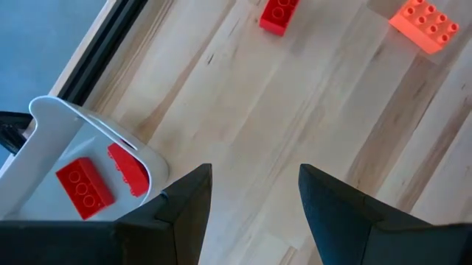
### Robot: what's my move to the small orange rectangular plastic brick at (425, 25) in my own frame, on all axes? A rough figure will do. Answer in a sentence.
To touch the small orange rectangular plastic brick at (425, 25), the robot must shift its gripper 8 in to the right, 3 in up and 8 in forward.

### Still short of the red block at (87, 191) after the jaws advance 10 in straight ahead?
No.

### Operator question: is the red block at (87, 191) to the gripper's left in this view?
Yes.

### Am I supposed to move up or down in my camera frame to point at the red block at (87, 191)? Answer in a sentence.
For the jaws to point directly at the red block at (87, 191), the camera frame direction is down.

